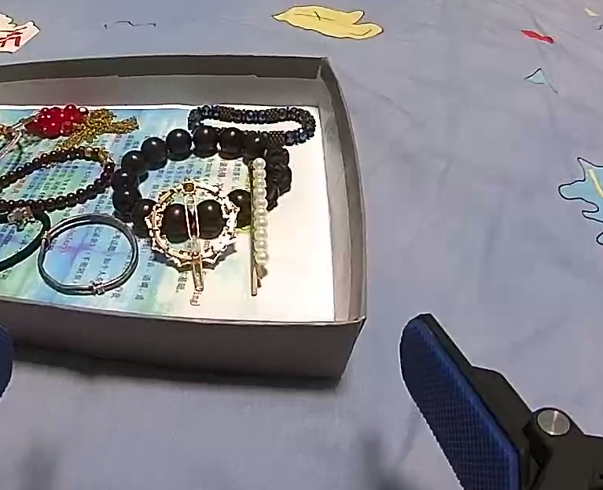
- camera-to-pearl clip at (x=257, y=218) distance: 21.6 centimeters
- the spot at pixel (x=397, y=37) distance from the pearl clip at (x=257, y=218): 26.4 centimeters
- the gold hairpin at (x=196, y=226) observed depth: 21.1 centimeters
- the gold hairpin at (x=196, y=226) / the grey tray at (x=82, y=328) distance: 7.8 centimeters
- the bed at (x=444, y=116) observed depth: 29.9 centimeters
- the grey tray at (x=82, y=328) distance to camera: 14.7 centimeters
